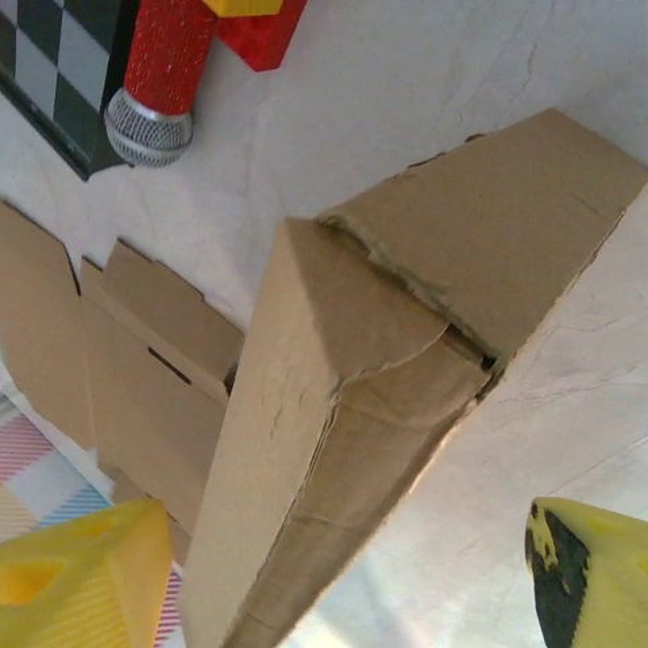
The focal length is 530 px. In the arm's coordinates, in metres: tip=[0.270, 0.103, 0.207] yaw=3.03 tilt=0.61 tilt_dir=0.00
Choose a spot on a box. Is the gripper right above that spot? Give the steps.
Box: at (400, 303)
Spot straight below the gripper: (428, 425)
Error right in the image ≈ -0.009 m
Error up in the image ≈ 0.027 m
Image right, in the arm's axes = (cos(yaw), sin(yaw)) = (cos(3.03), sin(3.03)) = (-0.994, 0.111)
Image up, in the arm's axes = (-sin(yaw), cos(yaw)) = (-0.111, -0.994)
Move = error right * image right + error up * image up = -0.009 * (-0.994, 0.111) + 0.027 * (-0.111, -0.994) = (0.006, -0.028) m
Target = tip + move = (0.270, 0.103) + (0.006, -0.028) = (0.276, 0.075) m
Distance to move = sqrt(0.006^2 + (-0.028)^2) = 0.029 m
Lined up (within 0.02 m)? 0.029 >= 0.02, so no
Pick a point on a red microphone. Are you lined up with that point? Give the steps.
Red microphone: at (147, 115)
Spot straight below the gripper: (428, 425)
Error right in the image ≈ -0.237 m
Error up in the image ≈ 0.034 m
Image right, in the arm's axes = (cos(yaw), sin(yaw)) = (cos(3.03), sin(3.03)) = (-0.994, 0.111)
Image up, in the arm's axes = (-sin(yaw), cos(yaw)) = (-0.111, -0.994)
Move = error right * image right + error up * image up = -0.237 * (-0.994, 0.111) + 0.034 * (-0.111, -0.994) = (0.232, -0.060) m
Target = tip + move = (0.270, 0.103) + (0.232, -0.060) = (0.502, 0.043) m
Distance to move = sqrt(0.232^2 + (-0.060)^2) = 0.240 m
Lined up (within 0.02 m)? 0.240 >= 0.02, so no
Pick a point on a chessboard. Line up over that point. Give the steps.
Chessboard: at (54, 54)
Spot straight below the gripper: (428, 425)
Error right in the image ≈ -0.316 m
Error up in the image ≈ 0.065 m
Image right, in the arm's axes = (cos(yaw), sin(yaw)) = (cos(3.03), sin(3.03)) = (-0.994, 0.111)
Image up, in the arm's axes = (-sin(yaw), cos(yaw)) = (-0.111, -0.994)
Move = error right * image right + error up * image up = -0.316 * (-0.994, 0.111) + 0.065 * (-0.111, -0.994) = (0.307, -0.100) m
Target = tip + move = (0.270, 0.103) + (0.307, -0.100) = (0.577, 0.003) m
Distance to move = sqrt(0.307^2 + (-0.100)^2) = 0.323 m
Already lined up (within 0.02 m)? 0.323 >= 0.02, so no
